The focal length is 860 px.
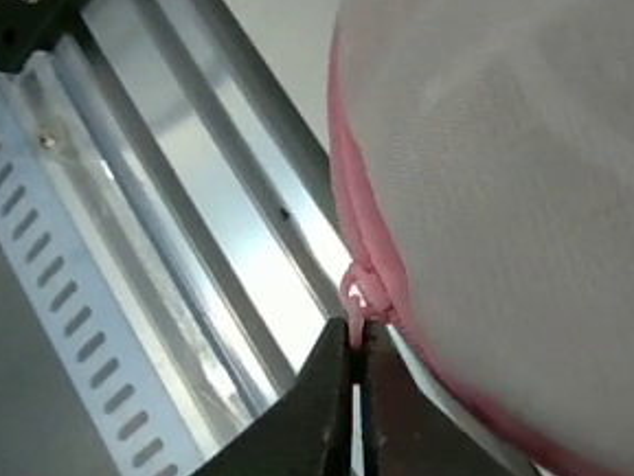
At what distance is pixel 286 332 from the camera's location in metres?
0.273

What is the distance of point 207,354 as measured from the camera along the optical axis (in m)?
0.289

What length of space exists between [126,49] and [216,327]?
102mm

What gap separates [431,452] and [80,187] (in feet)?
0.816

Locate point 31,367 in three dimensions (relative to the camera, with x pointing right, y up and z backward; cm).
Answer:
(-11.0, -5.0, -33.8)

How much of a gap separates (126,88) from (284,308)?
98 millimetres

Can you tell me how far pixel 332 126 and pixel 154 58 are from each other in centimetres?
7.4

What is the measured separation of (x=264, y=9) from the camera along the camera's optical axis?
0.271 meters

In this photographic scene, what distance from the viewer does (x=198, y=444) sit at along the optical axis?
29.4 centimetres

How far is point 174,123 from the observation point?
0.293m

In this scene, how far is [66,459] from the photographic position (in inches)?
13.07

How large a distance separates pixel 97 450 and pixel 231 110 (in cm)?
13.8

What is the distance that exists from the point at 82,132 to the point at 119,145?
0.056 ft

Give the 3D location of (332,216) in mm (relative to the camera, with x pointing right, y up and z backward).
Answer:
(5, 7, -262)

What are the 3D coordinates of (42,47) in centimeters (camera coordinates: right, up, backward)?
(-10.0, 7.0, -32.0)

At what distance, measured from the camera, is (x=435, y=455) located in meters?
0.091

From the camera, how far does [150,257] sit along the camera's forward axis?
299 millimetres

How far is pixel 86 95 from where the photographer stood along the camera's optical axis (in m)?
0.313
